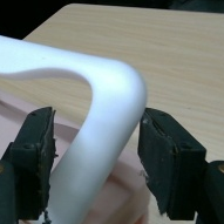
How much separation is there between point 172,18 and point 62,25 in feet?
0.825

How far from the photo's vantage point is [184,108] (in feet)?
1.186

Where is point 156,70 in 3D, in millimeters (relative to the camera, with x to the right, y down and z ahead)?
(70, -66, 424)

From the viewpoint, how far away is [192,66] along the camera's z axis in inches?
16.35

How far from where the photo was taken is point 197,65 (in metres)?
0.415

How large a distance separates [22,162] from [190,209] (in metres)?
0.049

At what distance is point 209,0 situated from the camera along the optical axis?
1751mm

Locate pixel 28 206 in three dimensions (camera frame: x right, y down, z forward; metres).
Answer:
(-0.025, 0.028, 0.072)

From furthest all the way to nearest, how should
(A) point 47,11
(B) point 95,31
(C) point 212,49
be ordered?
(A) point 47,11, (B) point 95,31, (C) point 212,49

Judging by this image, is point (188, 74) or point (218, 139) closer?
point (218, 139)

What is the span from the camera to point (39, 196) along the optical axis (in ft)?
0.236

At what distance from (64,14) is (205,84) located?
1.372ft

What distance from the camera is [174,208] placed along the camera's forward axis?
75mm

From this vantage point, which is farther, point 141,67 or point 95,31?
point 95,31

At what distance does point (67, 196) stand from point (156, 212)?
0.212m

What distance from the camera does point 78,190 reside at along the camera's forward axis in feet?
0.282

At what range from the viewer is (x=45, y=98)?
429 mm
